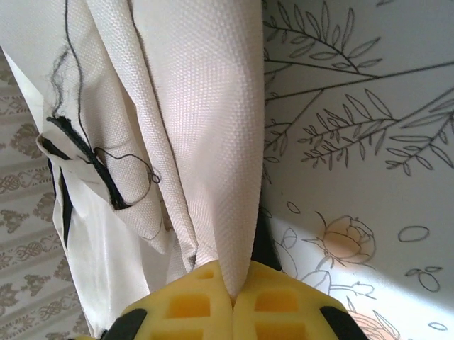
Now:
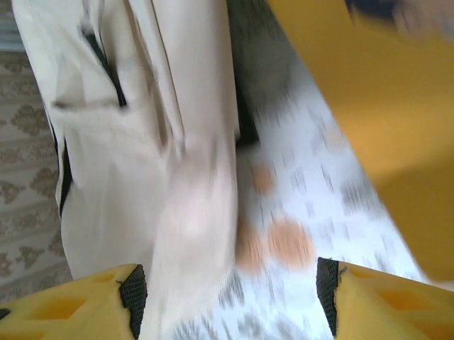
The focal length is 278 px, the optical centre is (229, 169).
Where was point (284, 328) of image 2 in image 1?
out of view
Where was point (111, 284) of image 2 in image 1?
on the gripper
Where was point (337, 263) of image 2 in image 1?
on the gripper
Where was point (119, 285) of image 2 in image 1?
on the gripper
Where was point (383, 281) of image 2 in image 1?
on the gripper
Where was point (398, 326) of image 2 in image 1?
on the gripper
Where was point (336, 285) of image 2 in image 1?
on the gripper
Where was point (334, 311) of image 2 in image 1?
on the gripper
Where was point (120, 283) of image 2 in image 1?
on the gripper
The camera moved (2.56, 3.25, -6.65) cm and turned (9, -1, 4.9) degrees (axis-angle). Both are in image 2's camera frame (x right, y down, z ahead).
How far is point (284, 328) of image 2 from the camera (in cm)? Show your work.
Same point in image 1: out of view, so can't triangulate
Depth by eye: about 16.8 cm
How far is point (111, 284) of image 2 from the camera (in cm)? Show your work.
Same point in image 1: it moves with the camera, so can't triangulate
Depth by eye: about 7.5 cm
